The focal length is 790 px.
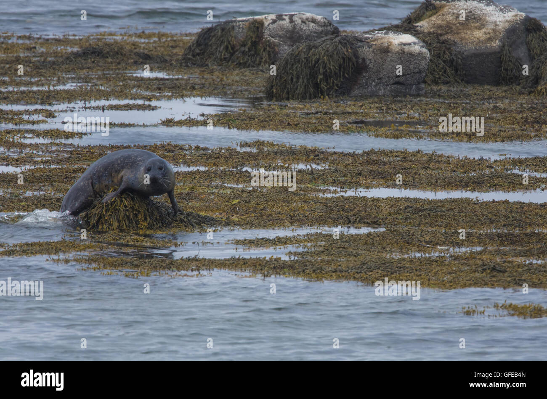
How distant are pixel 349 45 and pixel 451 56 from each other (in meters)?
3.73

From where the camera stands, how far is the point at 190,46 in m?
27.3

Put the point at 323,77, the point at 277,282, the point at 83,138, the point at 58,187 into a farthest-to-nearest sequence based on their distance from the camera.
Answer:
1. the point at 323,77
2. the point at 83,138
3. the point at 58,187
4. the point at 277,282

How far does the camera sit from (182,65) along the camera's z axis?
26.1 meters

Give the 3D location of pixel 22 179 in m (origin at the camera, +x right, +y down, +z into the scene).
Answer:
(-3.62, -0.29, 11.34)

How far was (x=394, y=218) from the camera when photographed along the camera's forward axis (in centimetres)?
955

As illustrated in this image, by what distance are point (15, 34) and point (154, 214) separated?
95.5ft

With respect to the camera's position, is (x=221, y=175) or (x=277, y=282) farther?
(x=221, y=175)

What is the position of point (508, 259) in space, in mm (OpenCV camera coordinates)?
(2386, 612, 7988)

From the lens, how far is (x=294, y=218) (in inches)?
379

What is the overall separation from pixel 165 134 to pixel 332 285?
8.21 meters

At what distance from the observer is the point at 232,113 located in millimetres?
17297

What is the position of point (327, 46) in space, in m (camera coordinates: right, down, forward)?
(1.37, -3.92, 20.03)

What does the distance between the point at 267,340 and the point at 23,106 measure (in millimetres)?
13027

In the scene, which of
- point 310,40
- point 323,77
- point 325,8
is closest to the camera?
point 323,77

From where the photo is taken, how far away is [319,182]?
11688mm

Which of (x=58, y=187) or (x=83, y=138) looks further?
(x=83, y=138)

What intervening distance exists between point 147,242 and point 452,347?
12.5 feet

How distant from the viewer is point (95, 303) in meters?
7.11

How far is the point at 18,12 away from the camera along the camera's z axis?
43625mm

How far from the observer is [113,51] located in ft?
89.7

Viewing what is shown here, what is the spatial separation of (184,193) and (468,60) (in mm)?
13800
